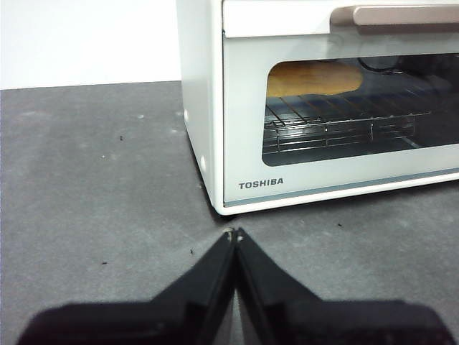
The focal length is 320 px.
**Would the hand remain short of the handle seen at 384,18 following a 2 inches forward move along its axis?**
yes

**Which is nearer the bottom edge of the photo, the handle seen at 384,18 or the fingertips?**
the fingertips

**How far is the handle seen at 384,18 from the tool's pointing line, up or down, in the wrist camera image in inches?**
up 3.5 inches

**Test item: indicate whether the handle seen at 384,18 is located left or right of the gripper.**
right

